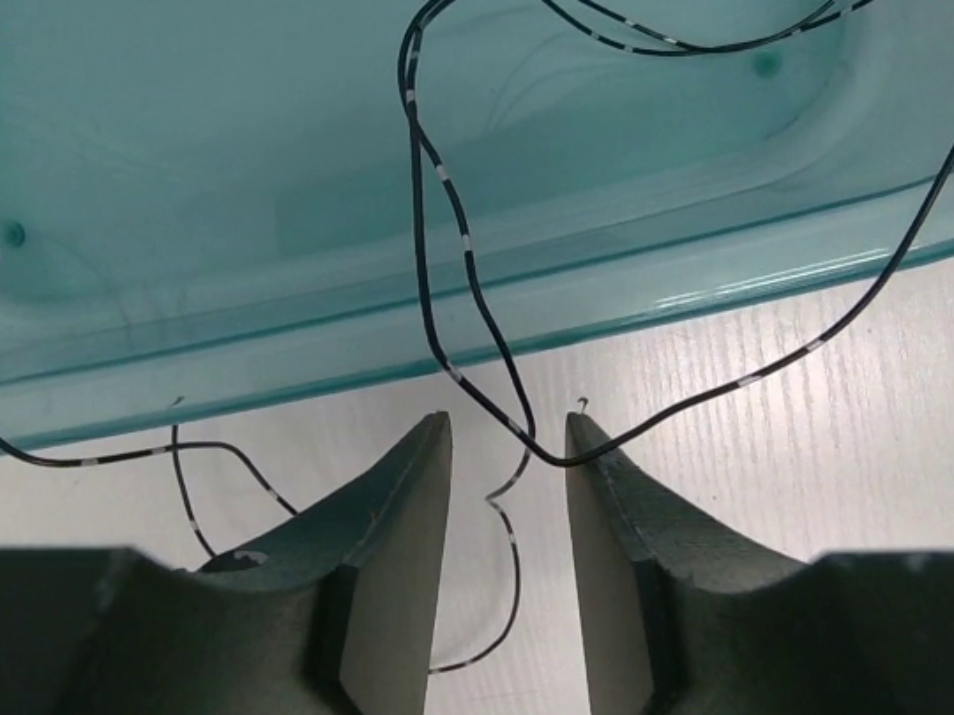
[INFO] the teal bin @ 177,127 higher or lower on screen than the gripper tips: Higher.
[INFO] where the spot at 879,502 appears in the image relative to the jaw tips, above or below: Below.
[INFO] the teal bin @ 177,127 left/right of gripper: Left.
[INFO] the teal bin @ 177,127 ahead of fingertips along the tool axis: 0.107 m.
